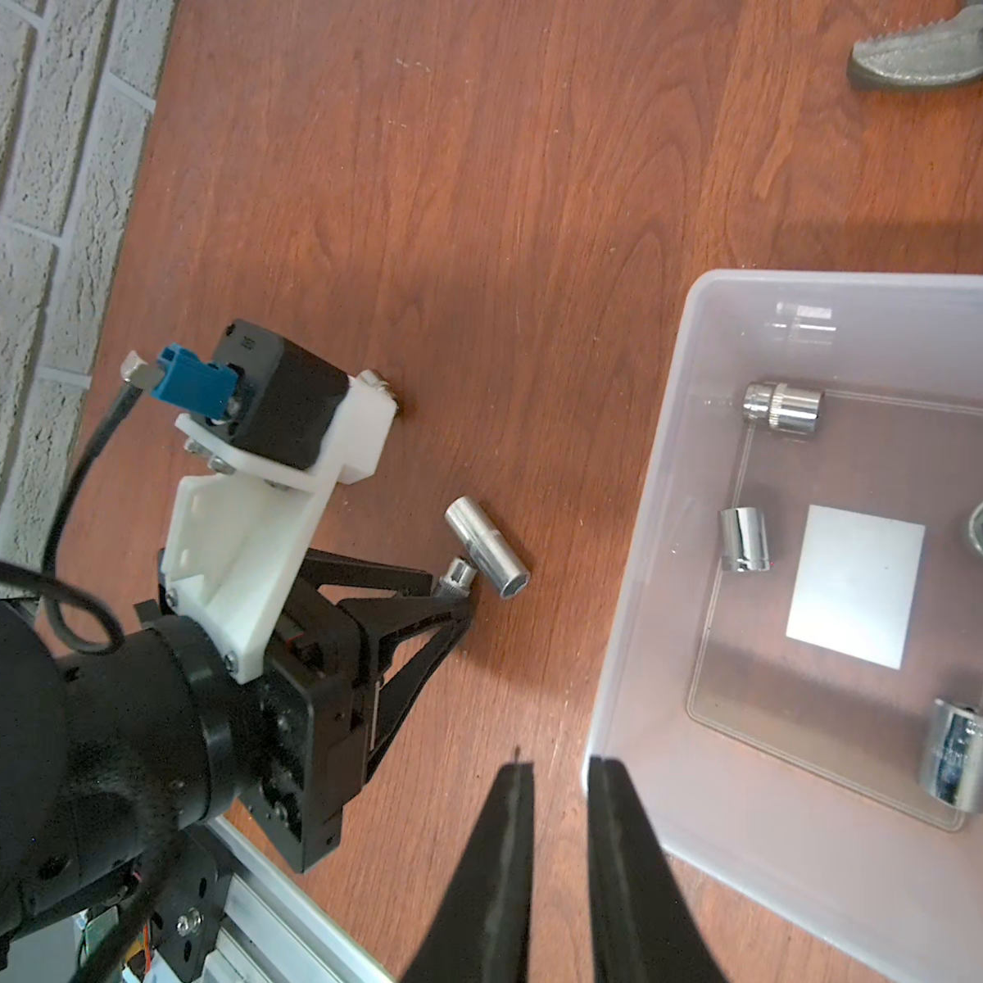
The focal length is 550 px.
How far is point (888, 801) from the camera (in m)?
0.178
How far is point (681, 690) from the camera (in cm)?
20.8
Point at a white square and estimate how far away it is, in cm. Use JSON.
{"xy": [849, 612], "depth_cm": 18.9}
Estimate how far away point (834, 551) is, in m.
0.194
